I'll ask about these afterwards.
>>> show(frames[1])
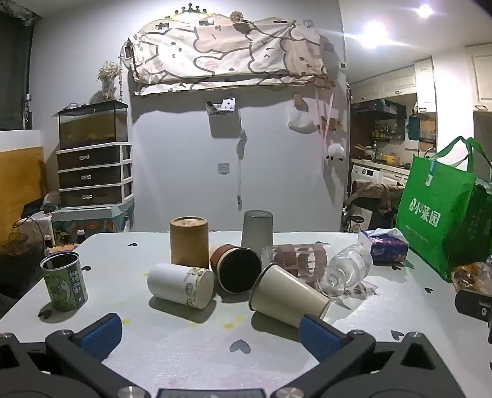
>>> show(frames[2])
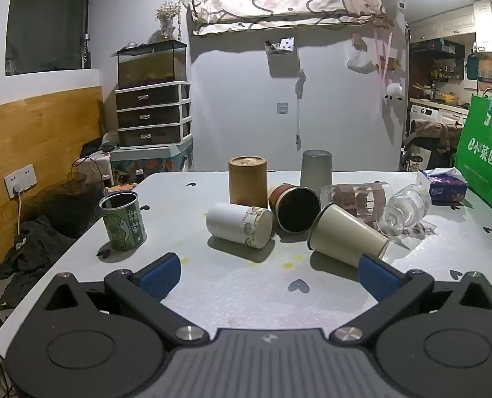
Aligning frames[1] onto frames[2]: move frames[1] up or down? up
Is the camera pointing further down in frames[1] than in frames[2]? no
